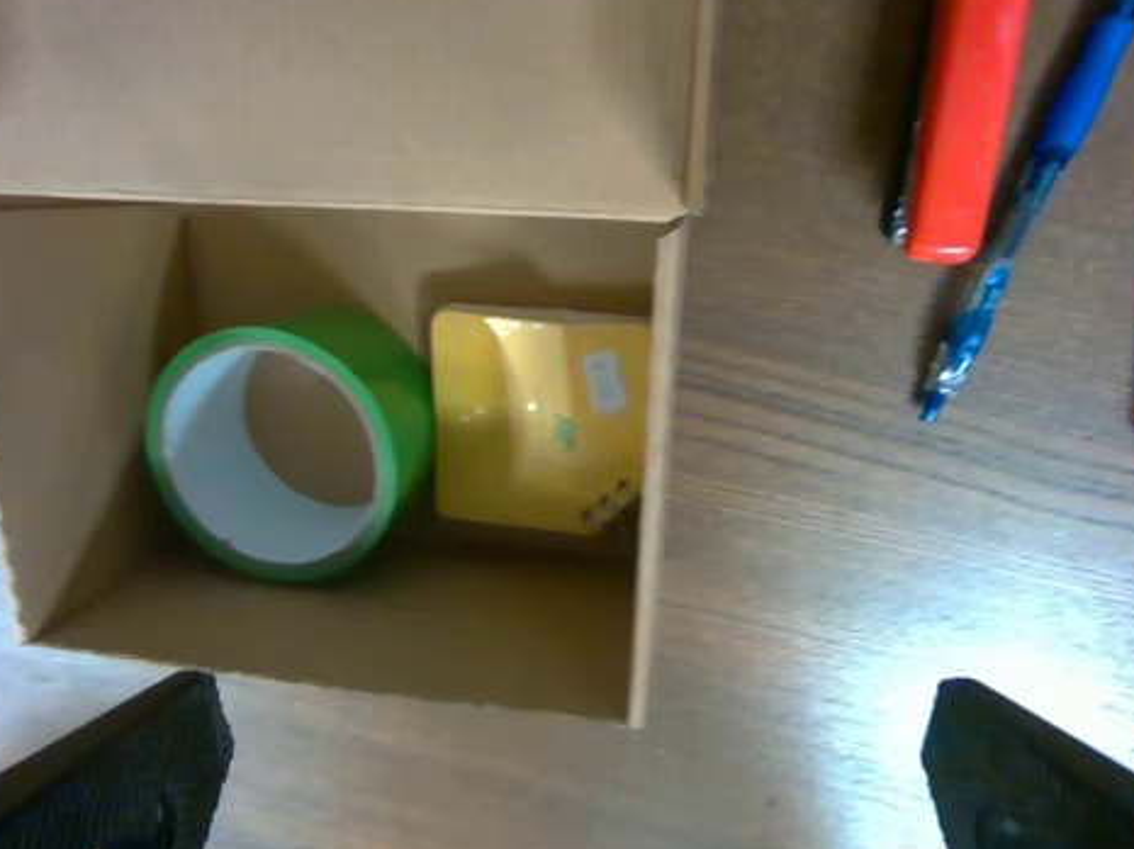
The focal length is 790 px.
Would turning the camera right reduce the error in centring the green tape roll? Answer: no
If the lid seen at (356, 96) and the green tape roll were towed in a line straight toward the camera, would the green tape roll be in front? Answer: no
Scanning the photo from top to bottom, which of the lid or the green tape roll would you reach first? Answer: the lid
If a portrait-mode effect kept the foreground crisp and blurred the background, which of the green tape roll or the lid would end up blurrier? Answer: the green tape roll
